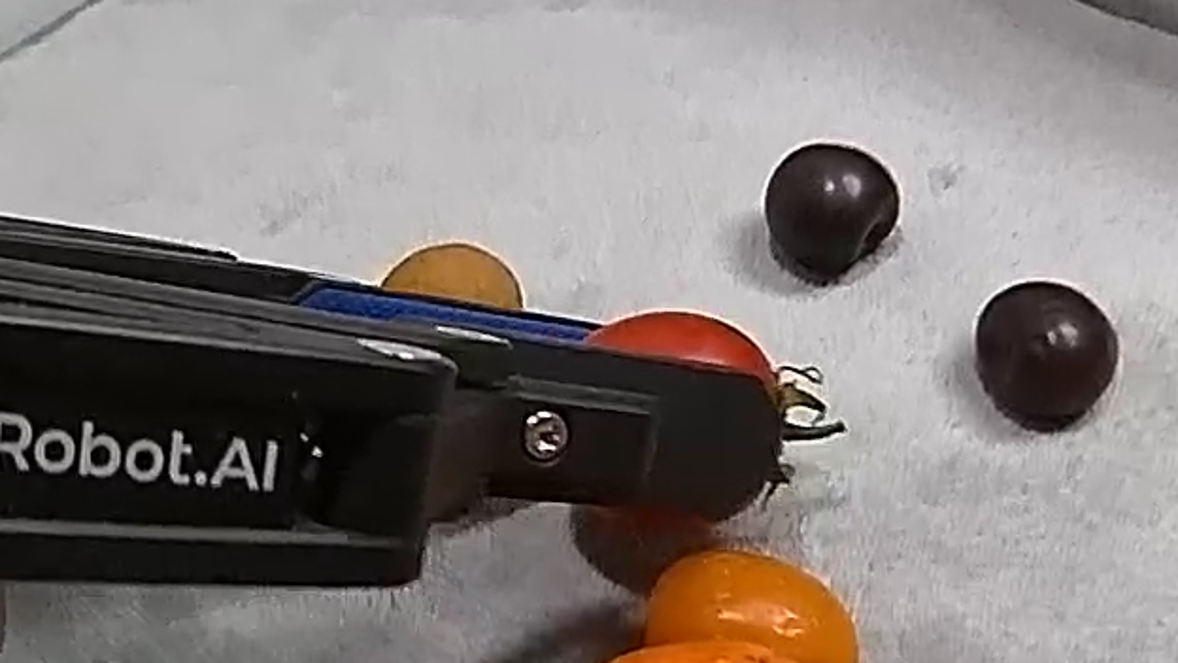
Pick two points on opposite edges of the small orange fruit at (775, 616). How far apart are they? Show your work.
Actual size: about 2.8 cm
Edge pixels: (652, 586), (858, 637)
Apparent size = sqrt((858 - 652)^2 + (637 - 586)^2) = 212 px
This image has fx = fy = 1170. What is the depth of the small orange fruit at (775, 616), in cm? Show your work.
Depth = focal length * actual size / apparent size = 1170 * 2.8 / 212 = 15.5 cm
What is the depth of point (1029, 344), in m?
0.18
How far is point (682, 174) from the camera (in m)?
0.24
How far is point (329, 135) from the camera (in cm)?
26.6
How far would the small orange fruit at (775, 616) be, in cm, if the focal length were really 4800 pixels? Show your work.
Depth = focal length * actual size / apparent size = 4800 * 2.8 / 212 = 63.4 cm
